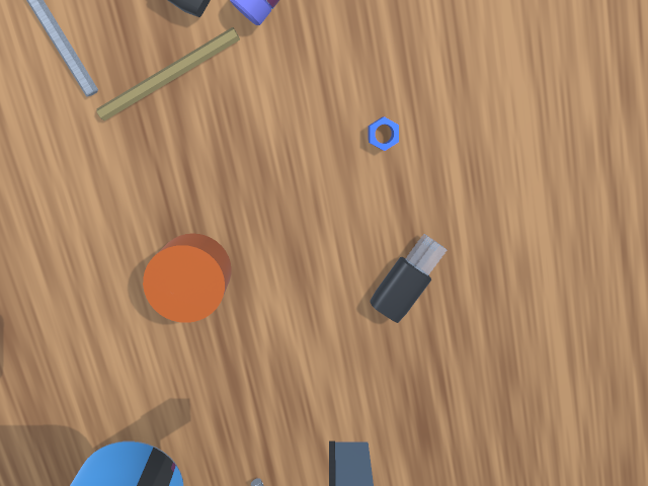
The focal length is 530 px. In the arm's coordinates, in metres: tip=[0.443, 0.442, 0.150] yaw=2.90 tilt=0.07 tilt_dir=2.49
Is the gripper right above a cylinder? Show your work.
Cylinder: pixel (187, 277)
Spot straight below the gripper: (214, 305)
Error right in the image ≈ -0.006 m
Error up in the image ≈ 0.021 m
Image right, in the arm's axes = (cos(yaw), sin(yaw)) = (cos(2.90), sin(2.90)) = (-0.971, 0.239)
Image up, in the arm's axes = (-sin(yaw), cos(yaw)) = (-0.239, -0.971)
Move = error right * image right + error up * image up = -0.006 * (-0.971, 0.239) + 0.021 * (-0.239, -0.971) = (0.001, -0.022) m
Goal = tip + move = (0.443, 0.442) + (0.001, -0.022) = (0.444, 0.420) m
Distance to move = sqrt(0.001^2 + (-0.022)^2) = 0.022 m
Lined up (within 0.02 m)? 0.022 >= 0.02, so no
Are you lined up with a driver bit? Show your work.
Driver bit: pixel (168, 74)
Spot straight below the gripper: (214, 305)
Error right in the image ≈ -0.014 m
Error up in the image ≈ 0.106 m
Image right, in the arm's axes = (cos(yaw), sin(yaw)) = (cos(2.90), sin(2.90)) = (-0.971, 0.239)
Image up, in the arm's axes = (-sin(yaw), cos(yaw)) = (-0.239, -0.971)
Move = error right * image right + error up * image up = -0.014 * (-0.971, 0.239) + 0.106 * (-0.239, -0.971) = (-0.012, -0.106) m
Goal = tip + move = (0.443, 0.442) + (-0.012, -0.106) = (0.431, 0.336) m
Distance to move = sqrt((-0.012)^2 + (-0.106)^2) = 0.107 m
Lined up (within 0.02 m)? 0.107 >= 0.02, so no
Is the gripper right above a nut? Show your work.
Nut: pixel (393, 137)
Spot straight below the gripper: (214, 305)
Error right in the image ≈ 0.083 m
Error up in the image ≈ 0.079 m
Image right, in the arm's axes = (cos(yaw), sin(yaw)) = (cos(2.90), sin(2.90)) = (-0.971, 0.239)
Image up, in the arm's axes = (-sin(yaw), cos(yaw)) = (-0.239, -0.971)
Move = error right * image right + error up * image up = 0.083 * (-0.971, 0.239) + 0.079 * (-0.239, -0.971) = (-0.099, -0.057) m
Goal = tip + move = (0.443, 0.442) + (-0.099, -0.057) = (0.344, 0.385) m
Distance to move = sqrt((-0.099)^2 + (-0.057)^2) = 0.114 m
Lined up (within 0.02 m)? 0.114 >= 0.02, so no
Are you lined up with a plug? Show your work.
Plug: pixel (407, 279)
Spot straight below the gripper: (214, 305)
Error right in the image ≈ 0.090 m
Error up in the image ≈ 0.015 m
Image right, in the arm's axes = (cos(yaw), sin(yaw)) = (cos(2.90), sin(2.90)) = (-0.971, 0.239)
Image up, in the arm's axes = (-sin(yaw), cos(yaw)) = (-0.239, -0.971)
Move = error right * image right + error up * image up = 0.090 * (-0.971, 0.239) + 0.015 * (-0.239, -0.971) = (-0.091, 0.007) m
Goal = tip + move = (0.443, 0.442) + (-0.091, 0.007) = (0.352, 0.449) m
Distance to move = sqrt((-0.091)^2 + 0.007^2) = 0.091 m
Lined up (within 0.02 m)? 0.091 >= 0.02, so no
